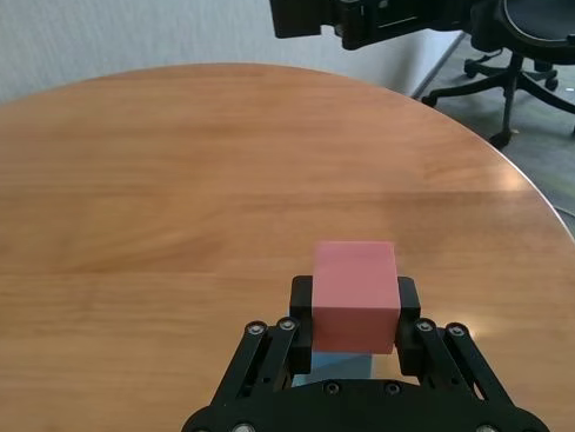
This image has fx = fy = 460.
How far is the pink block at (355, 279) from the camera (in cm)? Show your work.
Physical size ~ 3.9 cm
Endpoints: (355, 241), (355, 351)
Apparent size = 351 - 241 = 110 px
Depth = focal length * physical size / apparent size = 460 * 3.9 / 110 = 16.3 cm
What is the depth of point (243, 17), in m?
0.807
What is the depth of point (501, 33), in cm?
151.1
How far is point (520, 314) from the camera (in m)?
0.268
